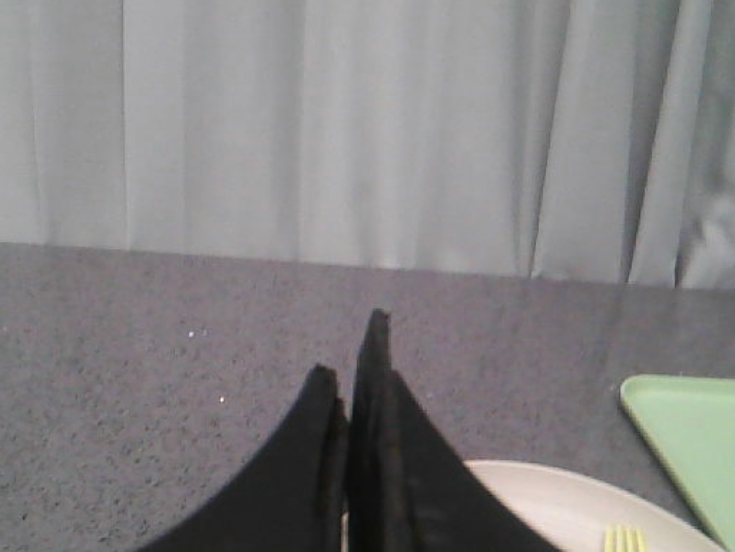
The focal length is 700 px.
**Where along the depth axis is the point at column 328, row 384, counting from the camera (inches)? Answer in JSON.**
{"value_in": 4.5}

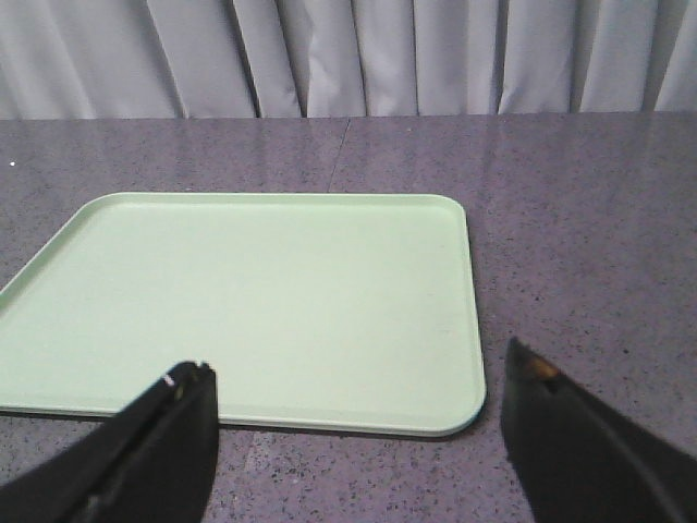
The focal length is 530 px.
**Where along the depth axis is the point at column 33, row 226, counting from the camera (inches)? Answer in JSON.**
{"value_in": 21.1}

